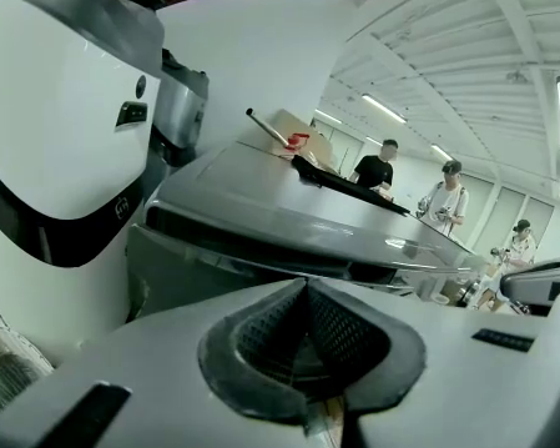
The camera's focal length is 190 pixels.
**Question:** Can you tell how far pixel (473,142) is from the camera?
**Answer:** 2389 mm.

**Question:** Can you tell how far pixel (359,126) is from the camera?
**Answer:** 4217 mm.

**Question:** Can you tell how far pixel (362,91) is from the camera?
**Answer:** 2980 mm.

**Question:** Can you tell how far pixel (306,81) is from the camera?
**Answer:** 1344 mm.

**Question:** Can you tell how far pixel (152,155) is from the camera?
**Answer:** 773 mm.

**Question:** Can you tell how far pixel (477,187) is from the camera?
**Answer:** 3396 mm.

